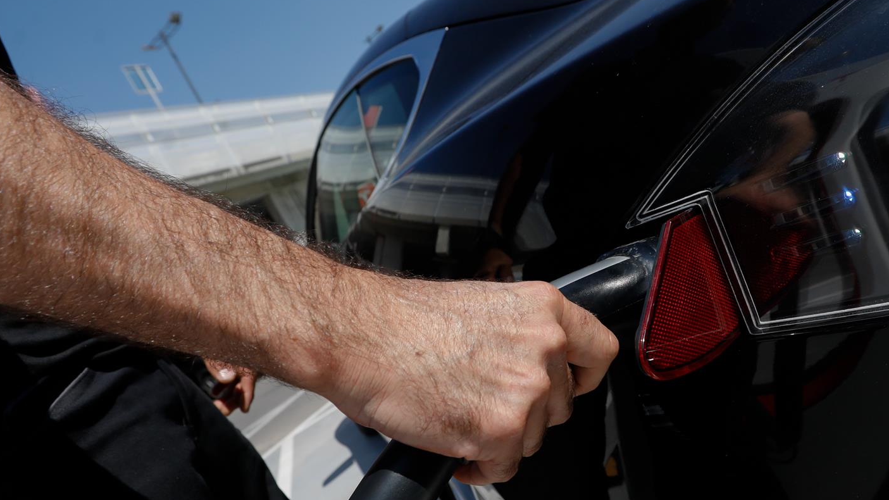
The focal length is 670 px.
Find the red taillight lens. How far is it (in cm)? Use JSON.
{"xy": [686, 302], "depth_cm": 30.0}
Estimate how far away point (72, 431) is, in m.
0.401
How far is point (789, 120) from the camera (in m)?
0.275
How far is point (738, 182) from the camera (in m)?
0.285
